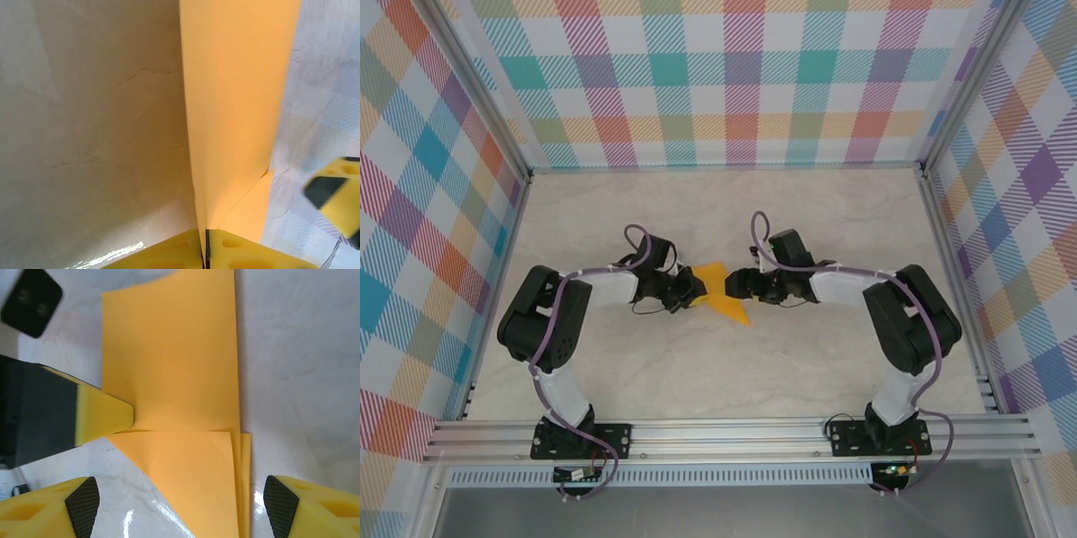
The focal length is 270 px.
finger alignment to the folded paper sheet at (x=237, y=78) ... Right 1.3 cm, up 4.8 cm
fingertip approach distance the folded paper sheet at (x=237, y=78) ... 3.9 cm
